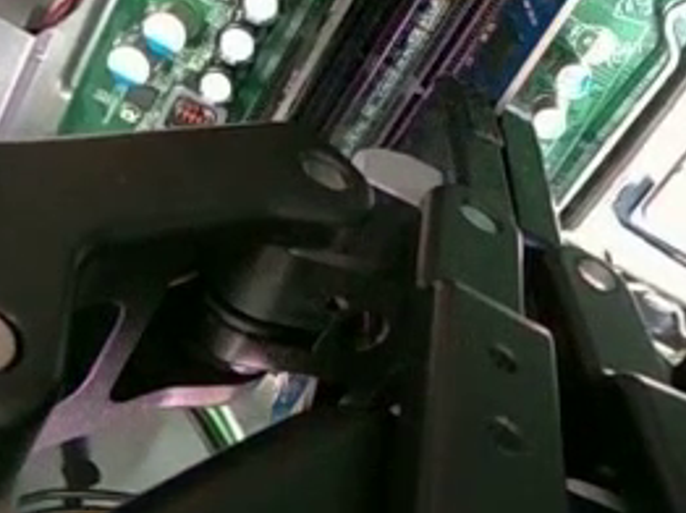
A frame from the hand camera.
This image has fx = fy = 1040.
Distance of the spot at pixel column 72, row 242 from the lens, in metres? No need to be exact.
Roughly 0.09 m.

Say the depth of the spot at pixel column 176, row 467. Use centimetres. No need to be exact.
It's 26 cm away.

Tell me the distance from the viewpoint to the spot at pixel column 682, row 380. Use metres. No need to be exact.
I'd say 0.12 m.

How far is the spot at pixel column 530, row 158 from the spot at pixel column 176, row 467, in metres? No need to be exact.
roughly 0.15 m

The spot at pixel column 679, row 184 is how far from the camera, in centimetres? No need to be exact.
I'd say 19 cm.

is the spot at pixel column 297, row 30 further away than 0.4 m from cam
No.

